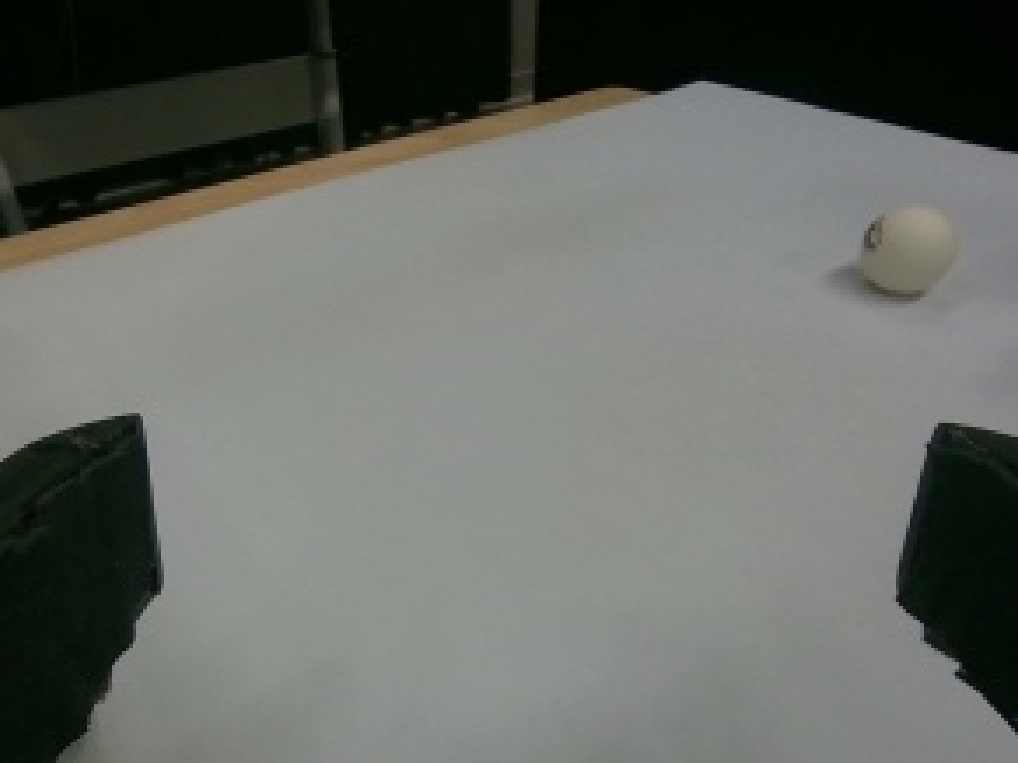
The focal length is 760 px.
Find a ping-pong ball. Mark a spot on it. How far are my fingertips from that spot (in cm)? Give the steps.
Where the fingertips would meet: at (523, 470), depth ≈ 11.4 cm
Ping-pong ball: at (907, 246), depth ≈ 33.8 cm
Ahead = object depth − fingertip depth = 33.8 − 11.4 = 22.4 cm
Right of the fingertips ≈ 19.2 cm
Down from the fingertips ≈ -8.5 cm
Straight-line distance = √(ahead² + right² + down²) = √(22.4² + 19.2² + (-8.5)²) = 30.7 cm
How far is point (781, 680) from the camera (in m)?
0.20
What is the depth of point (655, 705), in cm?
19.2
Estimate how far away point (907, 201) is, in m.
0.46
